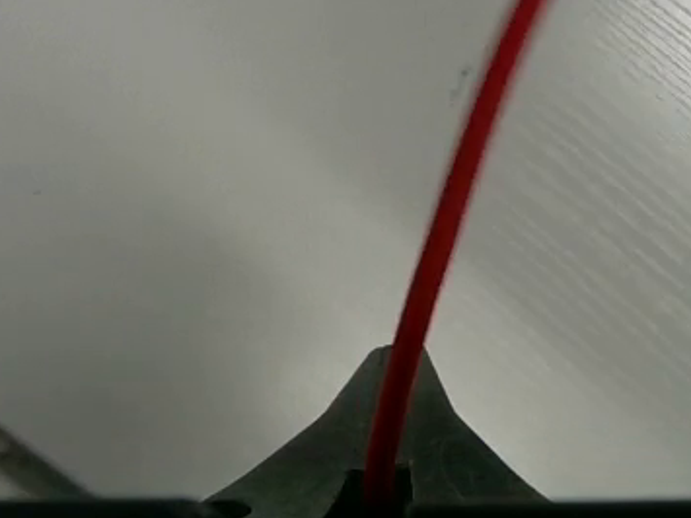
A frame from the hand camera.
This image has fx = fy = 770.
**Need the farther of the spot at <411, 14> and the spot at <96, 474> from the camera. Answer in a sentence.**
Looking at the spot at <411, 14> and the spot at <96, 474>, the one further back is the spot at <96, 474>.

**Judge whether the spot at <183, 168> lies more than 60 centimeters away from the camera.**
no

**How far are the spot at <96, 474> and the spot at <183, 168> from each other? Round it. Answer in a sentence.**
Measured in 3D, the distance from the spot at <96, 474> to the spot at <183, 168> is 11 centimeters.

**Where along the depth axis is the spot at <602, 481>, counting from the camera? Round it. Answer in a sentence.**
The distance between the camera and the spot at <602, 481> comes out to 24 centimeters.

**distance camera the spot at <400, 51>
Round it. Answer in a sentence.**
The z-distance from the camera to the spot at <400, 51> is 23 centimeters.

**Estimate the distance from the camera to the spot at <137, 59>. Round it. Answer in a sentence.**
In camera coordinates, the spot at <137, 59> has a depth of 24 centimeters.

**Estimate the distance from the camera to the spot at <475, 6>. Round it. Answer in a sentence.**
The spot at <475, 6> lies at roughly 22 centimeters from the camera.

